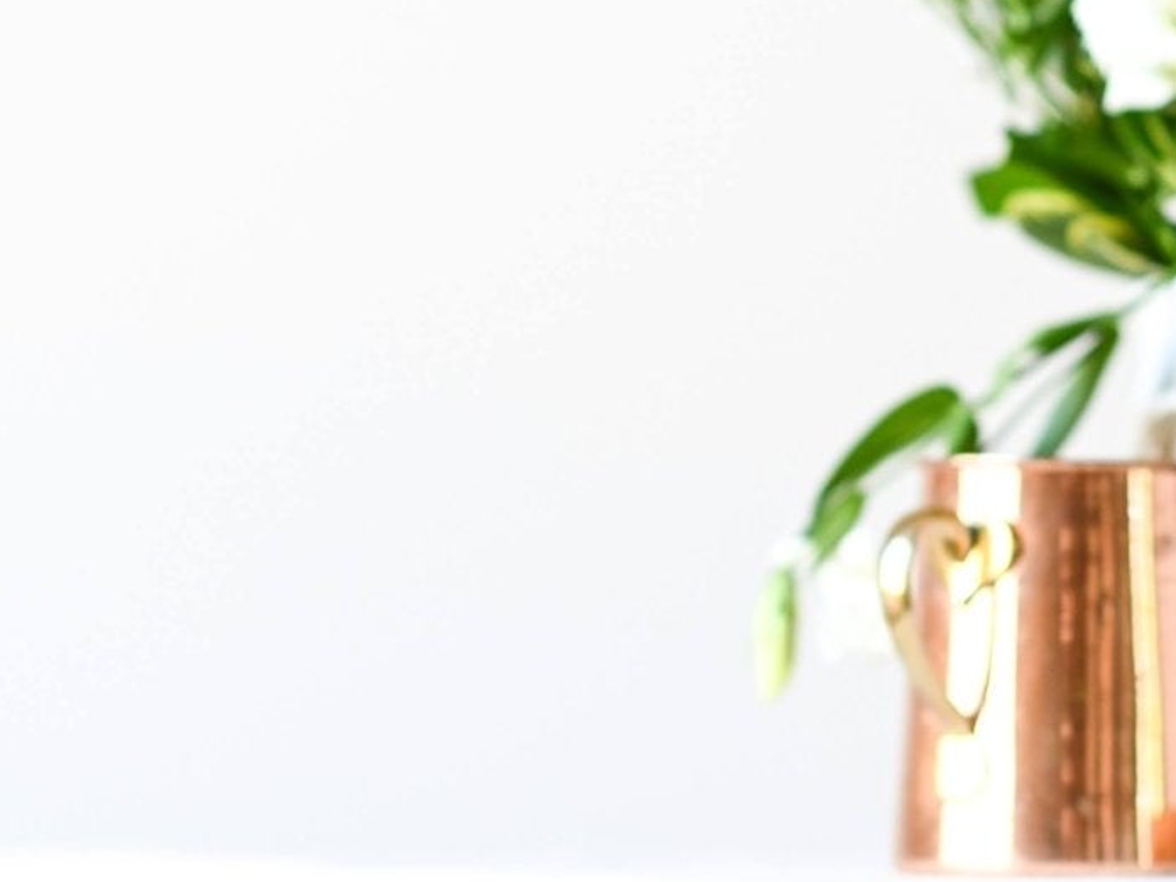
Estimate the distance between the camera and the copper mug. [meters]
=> ~1.42 meters
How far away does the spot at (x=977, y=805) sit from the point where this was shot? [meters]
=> ~1.43 meters
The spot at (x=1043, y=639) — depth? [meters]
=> ~1.43 meters
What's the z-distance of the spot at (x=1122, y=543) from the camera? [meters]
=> ~1.43 meters
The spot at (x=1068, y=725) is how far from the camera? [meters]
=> ~1.42 meters
